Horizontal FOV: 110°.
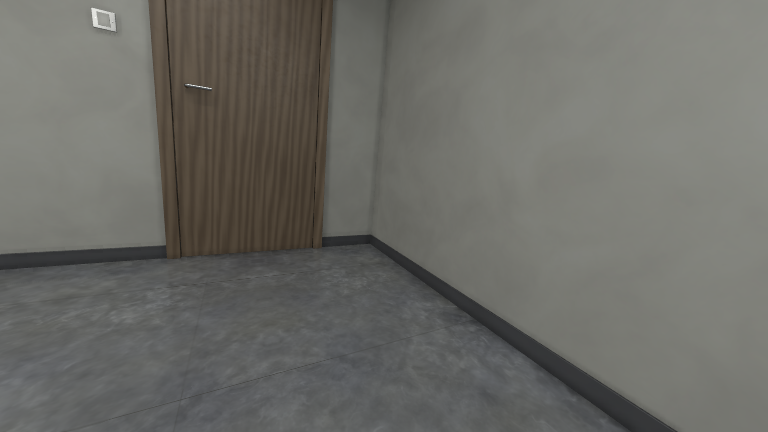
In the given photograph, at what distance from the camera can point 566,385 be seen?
922mm

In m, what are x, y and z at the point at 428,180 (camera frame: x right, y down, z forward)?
(0.262, -0.209, 1.588)

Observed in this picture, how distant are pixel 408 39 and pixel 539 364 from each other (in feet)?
6.24

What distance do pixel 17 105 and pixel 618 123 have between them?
8.026ft

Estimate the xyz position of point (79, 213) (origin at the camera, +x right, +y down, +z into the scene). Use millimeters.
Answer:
(-1610, -13, 1426)

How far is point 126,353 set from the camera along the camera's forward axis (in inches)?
34.87

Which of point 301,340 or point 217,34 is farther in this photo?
point 217,34

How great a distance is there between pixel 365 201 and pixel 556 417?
1703mm

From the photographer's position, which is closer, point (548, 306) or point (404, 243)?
point (548, 306)

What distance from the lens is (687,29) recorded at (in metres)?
0.67

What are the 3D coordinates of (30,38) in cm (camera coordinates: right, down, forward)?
(-160.9, -80.8, 122.7)

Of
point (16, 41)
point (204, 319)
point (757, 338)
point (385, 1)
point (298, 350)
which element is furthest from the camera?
point (385, 1)

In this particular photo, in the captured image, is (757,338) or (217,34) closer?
(757,338)

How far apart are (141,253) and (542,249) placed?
2.09m

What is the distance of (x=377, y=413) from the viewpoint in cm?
75.6

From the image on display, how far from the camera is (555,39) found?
3.105 feet

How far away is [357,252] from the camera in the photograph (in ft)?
6.71

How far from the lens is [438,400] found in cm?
81.6

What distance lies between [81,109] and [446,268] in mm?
2027

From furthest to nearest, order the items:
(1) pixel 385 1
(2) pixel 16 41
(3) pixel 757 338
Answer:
(1) pixel 385 1 > (2) pixel 16 41 > (3) pixel 757 338

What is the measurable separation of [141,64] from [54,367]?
55.77 inches

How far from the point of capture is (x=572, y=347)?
913 mm

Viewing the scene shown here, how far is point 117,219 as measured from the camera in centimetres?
150.2
